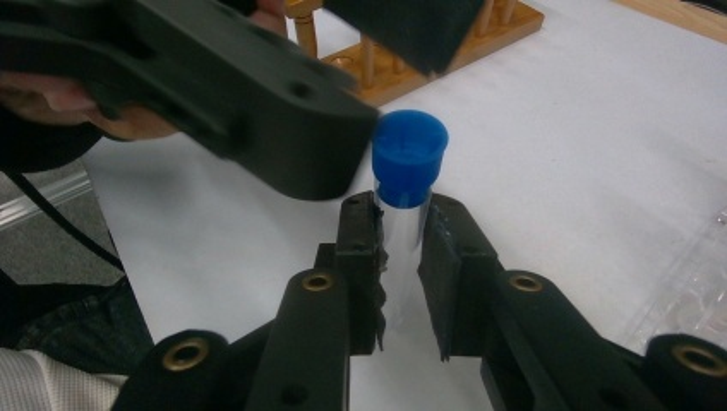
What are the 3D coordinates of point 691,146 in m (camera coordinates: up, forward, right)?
(0.043, 0.264, 0.235)

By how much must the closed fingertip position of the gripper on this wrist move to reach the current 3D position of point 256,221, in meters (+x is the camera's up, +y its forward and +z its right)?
(-0.002, 0.130, -0.078)

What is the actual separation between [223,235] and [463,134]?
0.185 meters

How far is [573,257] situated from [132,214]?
0.926ft

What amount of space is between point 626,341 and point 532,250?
0.208 feet

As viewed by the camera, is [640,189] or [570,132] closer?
[640,189]

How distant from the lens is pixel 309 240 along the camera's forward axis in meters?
0.232

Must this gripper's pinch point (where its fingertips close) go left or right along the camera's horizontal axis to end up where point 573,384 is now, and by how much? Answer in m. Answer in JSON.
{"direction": "right", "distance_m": 0.018}

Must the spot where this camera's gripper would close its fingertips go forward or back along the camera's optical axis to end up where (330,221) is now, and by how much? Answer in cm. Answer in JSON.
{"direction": "forward", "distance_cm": 12.8}

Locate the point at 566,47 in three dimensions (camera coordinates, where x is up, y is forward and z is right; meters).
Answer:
(0.146, 0.339, 0.188)

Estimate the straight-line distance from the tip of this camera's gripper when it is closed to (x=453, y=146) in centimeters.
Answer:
17.9

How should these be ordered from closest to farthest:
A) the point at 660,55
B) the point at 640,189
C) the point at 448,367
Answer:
1. the point at 448,367
2. the point at 640,189
3. the point at 660,55

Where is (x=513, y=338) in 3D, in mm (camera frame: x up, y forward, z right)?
(-22, 60, 25)

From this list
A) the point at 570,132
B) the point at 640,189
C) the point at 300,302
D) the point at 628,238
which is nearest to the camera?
the point at 300,302

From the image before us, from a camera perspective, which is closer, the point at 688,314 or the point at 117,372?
the point at 688,314

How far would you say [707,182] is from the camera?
0.245 metres

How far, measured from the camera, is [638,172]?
25.2cm

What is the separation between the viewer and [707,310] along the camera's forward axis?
0.194m

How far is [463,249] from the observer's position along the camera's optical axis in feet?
0.246

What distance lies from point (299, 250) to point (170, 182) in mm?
114

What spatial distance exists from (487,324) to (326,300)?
35mm

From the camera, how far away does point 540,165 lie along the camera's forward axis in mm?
260

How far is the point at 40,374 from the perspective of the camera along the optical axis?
22.5 cm

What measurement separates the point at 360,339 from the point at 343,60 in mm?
282

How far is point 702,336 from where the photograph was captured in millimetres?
186

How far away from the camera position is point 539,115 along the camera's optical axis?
28.8 cm
